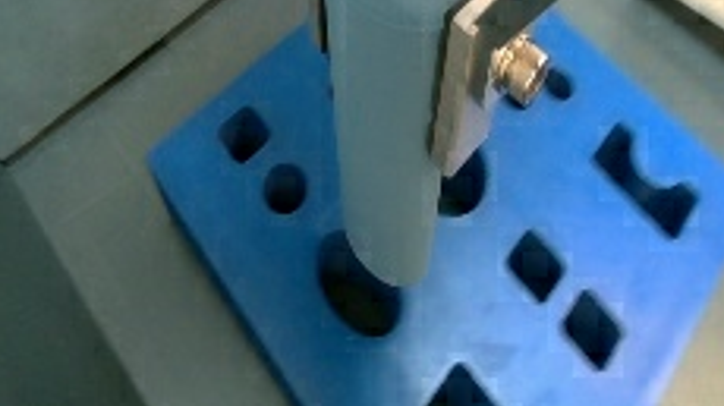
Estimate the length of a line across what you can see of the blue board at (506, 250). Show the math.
Real size ≈ 23.7 cm
Edges: (293, 397), (682, 130)
Size in the image = √((682 − 293)² + (397 − 130)²) = 472 px
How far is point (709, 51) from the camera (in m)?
0.372
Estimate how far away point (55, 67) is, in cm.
30.3
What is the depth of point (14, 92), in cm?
29.2
